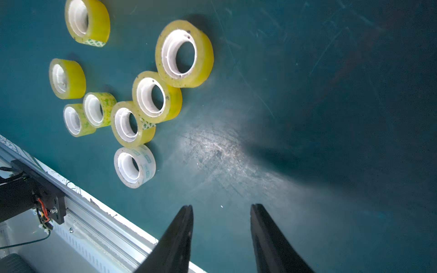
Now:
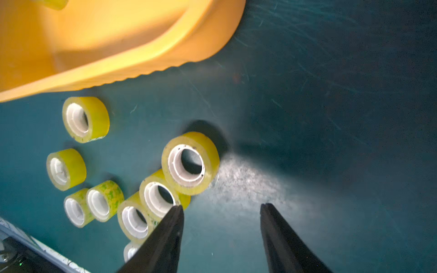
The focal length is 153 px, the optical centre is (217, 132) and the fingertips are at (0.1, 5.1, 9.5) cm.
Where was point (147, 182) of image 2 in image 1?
[140, 78]
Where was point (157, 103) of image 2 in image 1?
[157, 1]
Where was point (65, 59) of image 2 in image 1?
out of view
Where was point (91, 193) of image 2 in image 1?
[88, 99]
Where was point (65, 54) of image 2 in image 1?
out of view
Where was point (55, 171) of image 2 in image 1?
[57, 81]
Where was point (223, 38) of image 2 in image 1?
out of view
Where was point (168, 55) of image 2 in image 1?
out of view
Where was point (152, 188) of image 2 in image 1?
[145, 89]
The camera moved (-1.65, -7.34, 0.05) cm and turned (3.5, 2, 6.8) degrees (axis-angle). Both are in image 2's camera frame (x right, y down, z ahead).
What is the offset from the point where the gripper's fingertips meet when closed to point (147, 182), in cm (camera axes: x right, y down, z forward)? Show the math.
Same point in image 1: (140, 78)
Lens distortion: small, but non-square pixels can throw off triangulation
Estimated depth ≈ 14.6 cm
Right of the camera ≈ -6.7 cm
Down from the camera ≈ 4.4 cm
Offset = (right, down, depth) − fingertips = (-6.7, 4.4, 14.6) − (0.1, 5.1, 9.5) = (-6.8, -0.7, 5.1) cm
Would the fingertips close on that exact spot? no
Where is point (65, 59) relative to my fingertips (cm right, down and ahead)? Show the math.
Same point in image 1: out of view, so can't triangulate
Estimated depth ≈ 16.8 cm
Right of the camera ≈ -16.7 cm
Down from the camera ≈ -7.4 cm
Offset = (right, down, depth) − fingertips = (-16.7, -7.4, 16.8) − (0.1, 5.1, 9.5) = (-16.8, -12.5, 7.3) cm
Would the fingertips close on that exact spot? no
